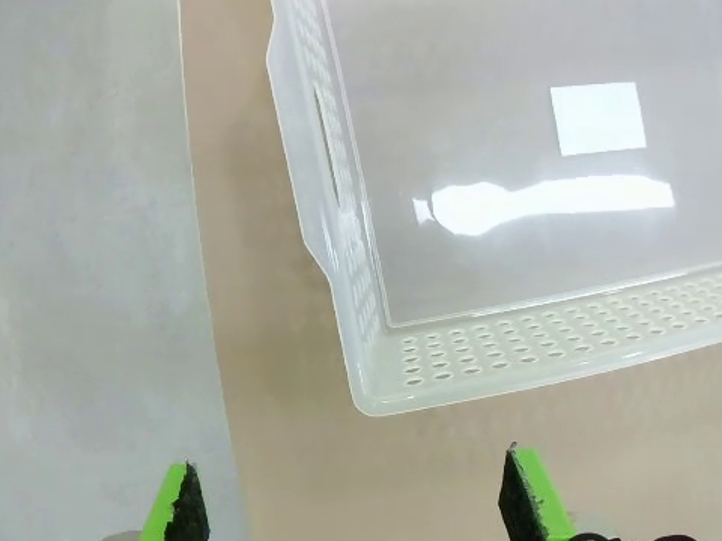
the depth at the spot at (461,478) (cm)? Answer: about 28.8 centimetres
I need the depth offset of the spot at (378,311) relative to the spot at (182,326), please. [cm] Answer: about -85.8 centimetres
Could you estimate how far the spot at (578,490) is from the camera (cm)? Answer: about 28.7 centimetres
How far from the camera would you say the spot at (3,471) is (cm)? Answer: about 121.6 centimetres
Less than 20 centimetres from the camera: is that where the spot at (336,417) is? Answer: no
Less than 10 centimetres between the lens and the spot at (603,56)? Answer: no
